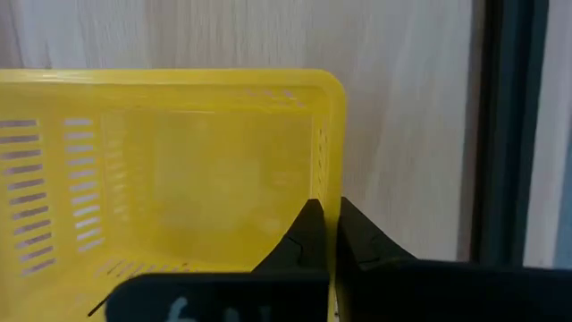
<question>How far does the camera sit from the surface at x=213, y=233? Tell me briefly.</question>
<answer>Maybe 17.1 centimetres.</answer>
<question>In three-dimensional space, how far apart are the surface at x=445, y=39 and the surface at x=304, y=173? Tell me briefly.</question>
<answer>My estimate is 9.0 centimetres.</answer>
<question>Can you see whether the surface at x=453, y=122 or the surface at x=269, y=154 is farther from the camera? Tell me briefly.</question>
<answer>The surface at x=269, y=154 is farther.</answer>
